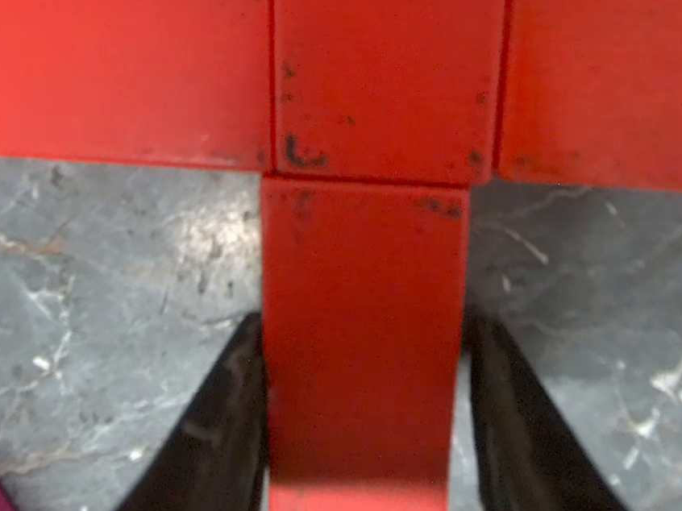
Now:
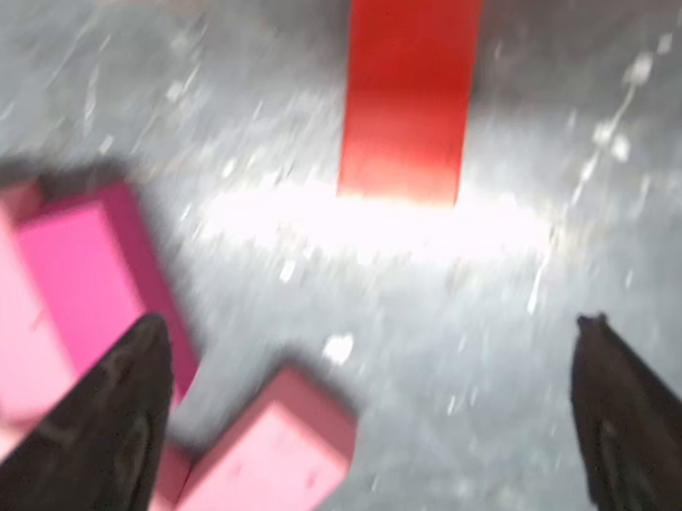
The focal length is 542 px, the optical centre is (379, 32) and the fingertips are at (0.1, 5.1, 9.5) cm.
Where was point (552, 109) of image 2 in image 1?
[592, 352]
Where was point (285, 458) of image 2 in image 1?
out of view
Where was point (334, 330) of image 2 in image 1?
out of view
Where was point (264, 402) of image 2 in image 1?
out of view
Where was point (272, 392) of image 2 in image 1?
out of view
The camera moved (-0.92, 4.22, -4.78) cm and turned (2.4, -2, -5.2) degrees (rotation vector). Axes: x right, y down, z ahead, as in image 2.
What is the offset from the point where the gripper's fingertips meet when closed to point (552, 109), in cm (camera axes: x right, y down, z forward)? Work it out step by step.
Match in image 1: (592, 352)
Lens distortion: small
Corrected for the turn = (592, 352) rotated by (-2.4, 2, 5.2) degrees = (588, 408)
Shift in y = 408 - 109 = 299 px
Pixels from centre = 408 - 32 = 376 px
Depth = (focal length × move down - pixels from centre × move ahead) / shift = (542 × 4.22 - 376 × (-4.78)) / 299 = (2287.24 - (-1797.28)) / 299 = 4084.52 / 299 = 13.7 cm
Right of the camera = (x - centre x) × depth / focal length = (552 - 379) × 13.7 / 542 = 4.4 cm
Down from the camera = (y - centre y) × depth / focal length = (109 - 32) × 13.7 / 542 = 1.9 cm
From the fingertips = (right, down, depth) - fingertips = (4.4, 1.9, 13.7) - (0.1, 5.1, 9.5) = (4.3, -3.2, 4.2) cm
If I closed now, would that point be between the fingertips? no
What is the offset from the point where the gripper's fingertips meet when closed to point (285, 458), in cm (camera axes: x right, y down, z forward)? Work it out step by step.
Match in image 1: out of view, so can't triangulate
Depth ≈ 15.3 cm
Right of the camera ≈ -2.6 cm
Down from the camera ≈ 11.2 cm
From the fingertips = (right, down, depth) - fingertips = (-2.6, 11.2, 15.3) - (0.1, 5.1, 9.5) = (-2.7, 6.1, 5.8) cm
If I closed now, would that point be between the fingertips? no
